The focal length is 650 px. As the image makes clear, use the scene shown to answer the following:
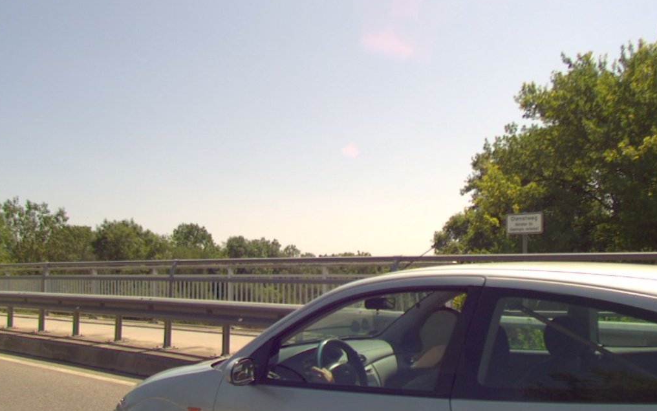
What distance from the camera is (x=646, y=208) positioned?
20.2 metres

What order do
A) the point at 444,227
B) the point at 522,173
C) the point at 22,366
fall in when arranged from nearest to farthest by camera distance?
the point at 22,366 → the point at 522,173 → the point at 444,227

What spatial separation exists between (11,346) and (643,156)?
17.2 m

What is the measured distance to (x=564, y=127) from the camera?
86.3ft

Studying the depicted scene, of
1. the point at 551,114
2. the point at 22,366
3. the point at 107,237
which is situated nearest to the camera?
the point at 22,366

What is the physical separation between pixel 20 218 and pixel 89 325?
46519 millimetres

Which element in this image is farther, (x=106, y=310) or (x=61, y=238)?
(x=61, y=238)

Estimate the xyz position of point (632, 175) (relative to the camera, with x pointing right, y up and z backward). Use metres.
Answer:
(10.06, 0.92, -21.98)

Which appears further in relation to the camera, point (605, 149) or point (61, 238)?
point (61, 238)

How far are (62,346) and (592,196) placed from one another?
21378mm

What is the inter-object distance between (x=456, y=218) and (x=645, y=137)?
15.0 m

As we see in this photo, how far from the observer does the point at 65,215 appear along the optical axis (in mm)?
58536

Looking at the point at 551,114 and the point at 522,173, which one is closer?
the point at 551,114

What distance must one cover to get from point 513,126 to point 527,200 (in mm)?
4555

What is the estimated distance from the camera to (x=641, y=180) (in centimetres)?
2003

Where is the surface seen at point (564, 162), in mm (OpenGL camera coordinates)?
(9529, 1623, -26723)

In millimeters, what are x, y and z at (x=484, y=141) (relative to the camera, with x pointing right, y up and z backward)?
(6359, 2489, -26962)

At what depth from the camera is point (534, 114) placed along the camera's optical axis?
78.8 ft

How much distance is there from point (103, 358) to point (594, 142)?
64.6 ft

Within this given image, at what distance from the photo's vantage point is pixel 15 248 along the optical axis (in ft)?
183

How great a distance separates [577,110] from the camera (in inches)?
864

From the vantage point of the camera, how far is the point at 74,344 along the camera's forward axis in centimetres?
998

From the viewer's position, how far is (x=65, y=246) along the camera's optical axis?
56.6m
